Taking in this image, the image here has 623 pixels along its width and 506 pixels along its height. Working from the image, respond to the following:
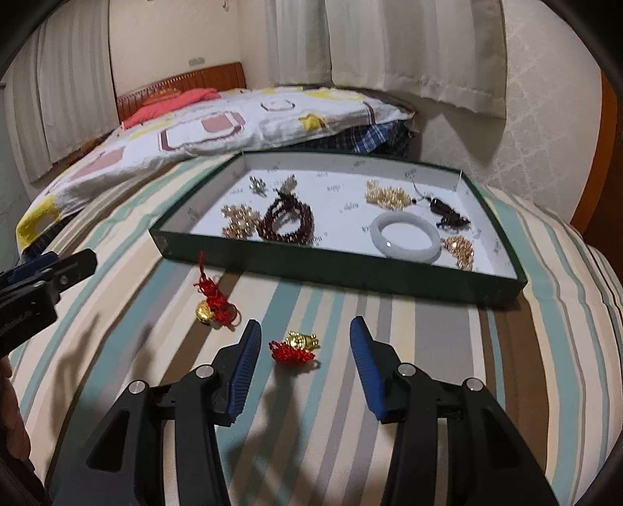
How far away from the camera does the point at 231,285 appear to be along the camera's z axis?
0.185m

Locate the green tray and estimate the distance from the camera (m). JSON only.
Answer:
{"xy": [350, 269], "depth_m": 0.161}

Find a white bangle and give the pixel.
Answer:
(407, 236)

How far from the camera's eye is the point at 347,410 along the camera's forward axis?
0.377 ft

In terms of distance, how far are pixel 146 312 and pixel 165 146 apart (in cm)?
56.5

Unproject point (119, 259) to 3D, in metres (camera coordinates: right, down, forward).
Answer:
(-0.216, -0.009, 0.218)

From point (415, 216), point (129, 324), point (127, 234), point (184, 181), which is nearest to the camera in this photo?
point (129, 324)

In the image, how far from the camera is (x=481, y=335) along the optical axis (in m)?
0.136

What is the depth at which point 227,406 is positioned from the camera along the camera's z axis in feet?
0.209

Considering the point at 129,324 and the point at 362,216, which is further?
the point at 362,216

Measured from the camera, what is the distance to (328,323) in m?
0.157

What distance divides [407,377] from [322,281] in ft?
0.375

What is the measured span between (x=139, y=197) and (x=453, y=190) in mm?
510

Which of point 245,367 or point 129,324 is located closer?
point 245,367

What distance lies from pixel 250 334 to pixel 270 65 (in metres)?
1.902

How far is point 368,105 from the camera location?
70.0 centimetres

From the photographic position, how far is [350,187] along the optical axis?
11.40 inches

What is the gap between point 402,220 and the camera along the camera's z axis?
23.1 cm

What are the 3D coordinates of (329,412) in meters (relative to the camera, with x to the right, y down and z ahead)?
(0.014, 0.081, 0.115)
